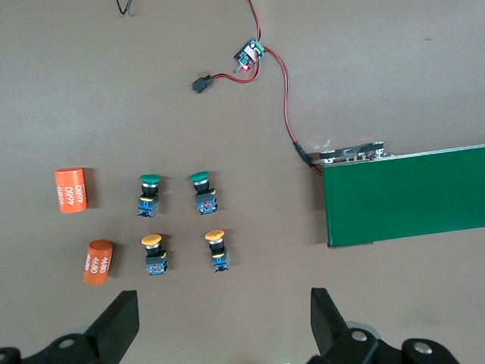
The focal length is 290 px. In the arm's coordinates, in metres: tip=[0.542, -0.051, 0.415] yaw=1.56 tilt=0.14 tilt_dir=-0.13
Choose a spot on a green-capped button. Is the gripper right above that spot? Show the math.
Green-capped button: pixel (201, 176)
Going straight down, the gripper lands at: (243, 168)
Gap right in the image: about -0.080 m
Gap up in the image: about -0.009 m
Image right, in the arm's axes = (cos(yaw), sin(yaw)) = (cos(1.56), sin(1.56)) = (0.011, 1.000)
Image up, in the arm's axes = (-sin(yaw), cos(yaw)) = (-1.000, 0.011)
Move = gap right * image right + gap up * image up = -0.080 * (0.011, 1.000) + (-0.009) * (-1.000, 0.011) = (0.008, -0.080) m
Goal = tip + move = (0.542, -0.051) + (0.008, -0.080) = (0.550, -0.131) m
Length of the move = sqrt(0.008^2 + (-0.080)^2) = 0.080 m
Lined up (within 0.02 m)? 0.080 >= 0.02, so no
